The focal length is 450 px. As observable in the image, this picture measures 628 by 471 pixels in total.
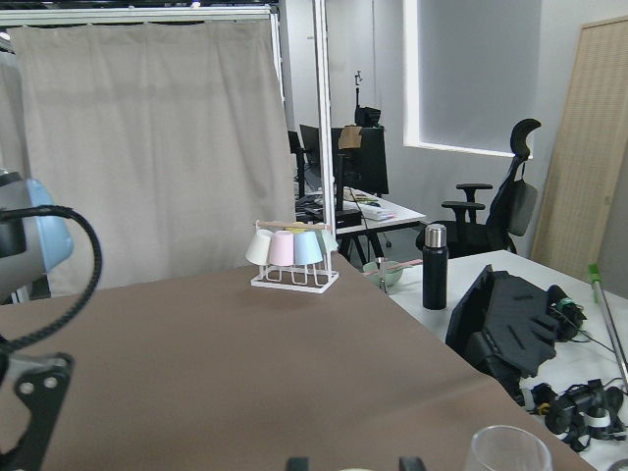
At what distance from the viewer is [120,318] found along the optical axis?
1.17 meters

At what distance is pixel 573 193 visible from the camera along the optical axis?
2581mm

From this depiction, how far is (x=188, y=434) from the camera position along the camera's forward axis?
0.73 meters

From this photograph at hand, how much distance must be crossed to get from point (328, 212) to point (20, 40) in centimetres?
136.0

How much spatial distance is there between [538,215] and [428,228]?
6.291 ft

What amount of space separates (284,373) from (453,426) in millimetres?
328

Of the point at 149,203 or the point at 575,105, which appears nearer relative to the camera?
the point at 149,203

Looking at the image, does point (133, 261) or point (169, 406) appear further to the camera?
point (133, 261)

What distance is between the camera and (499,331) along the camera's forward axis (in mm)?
901

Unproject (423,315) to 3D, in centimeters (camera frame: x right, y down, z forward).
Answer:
(30.6, 23.0, 128.5)

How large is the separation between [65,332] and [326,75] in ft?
3.37

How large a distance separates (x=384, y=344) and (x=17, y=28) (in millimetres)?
1797

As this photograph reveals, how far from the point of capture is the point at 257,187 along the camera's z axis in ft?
6.76

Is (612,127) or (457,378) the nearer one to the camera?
(457,378)

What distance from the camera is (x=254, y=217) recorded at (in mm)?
2081

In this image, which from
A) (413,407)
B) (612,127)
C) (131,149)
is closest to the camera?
(413,407)

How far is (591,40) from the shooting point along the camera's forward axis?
2.48 meters

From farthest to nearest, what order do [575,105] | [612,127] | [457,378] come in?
[575,105] → [612,127] → [457,378]

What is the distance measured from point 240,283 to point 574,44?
101.19 inches

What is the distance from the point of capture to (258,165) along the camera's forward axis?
2033 mm

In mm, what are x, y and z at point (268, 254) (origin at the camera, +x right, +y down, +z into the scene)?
(-131, 57, 1266)

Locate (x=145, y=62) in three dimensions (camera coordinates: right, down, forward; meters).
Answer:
(-0.683, -0.692, 1.825)

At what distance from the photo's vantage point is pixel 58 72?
5.758 ft
